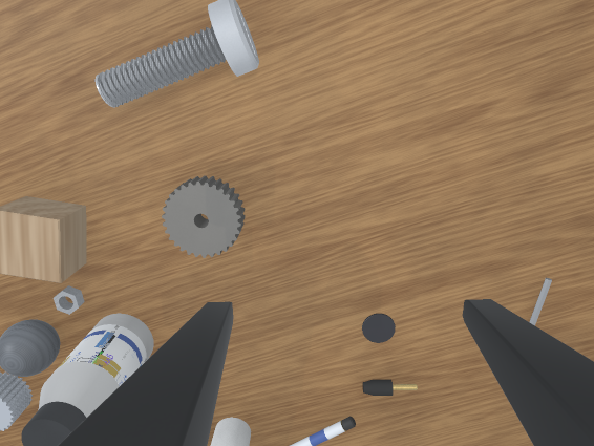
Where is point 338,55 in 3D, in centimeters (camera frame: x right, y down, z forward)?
(2.4, -9.7, 24.9)

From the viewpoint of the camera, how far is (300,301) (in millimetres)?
299

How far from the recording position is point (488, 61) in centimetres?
24.8

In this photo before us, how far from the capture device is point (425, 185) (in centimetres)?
27.1

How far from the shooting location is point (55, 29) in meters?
0.250

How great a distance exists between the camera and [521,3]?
23.8 centimetres

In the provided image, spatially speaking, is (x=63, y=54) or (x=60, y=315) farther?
(x=60, y=315)

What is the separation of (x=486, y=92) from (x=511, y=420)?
0.239m

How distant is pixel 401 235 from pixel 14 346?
10.36 inches

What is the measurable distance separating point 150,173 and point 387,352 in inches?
8.06

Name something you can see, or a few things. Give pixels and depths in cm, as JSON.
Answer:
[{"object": "gear", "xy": [198, 227], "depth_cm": 26.6}, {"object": "bottle", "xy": [87, 380], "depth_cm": 24.4}, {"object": "plug", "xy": [385, 387], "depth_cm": 30.7}, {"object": "coin", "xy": [378, 327], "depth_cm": 30.1}, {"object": "block", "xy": [40, 238], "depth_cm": 25.5}, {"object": "bolt", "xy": [185, 57], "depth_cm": 22.6}]

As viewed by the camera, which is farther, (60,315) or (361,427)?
(361,427)

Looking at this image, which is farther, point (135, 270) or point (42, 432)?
point (135, 270)

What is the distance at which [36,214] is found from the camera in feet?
0.834

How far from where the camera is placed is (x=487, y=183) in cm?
26.9

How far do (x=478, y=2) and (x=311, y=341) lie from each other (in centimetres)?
23.6

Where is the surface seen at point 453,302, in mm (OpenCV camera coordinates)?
(107, 54, 296)

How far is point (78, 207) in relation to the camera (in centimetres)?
27.7
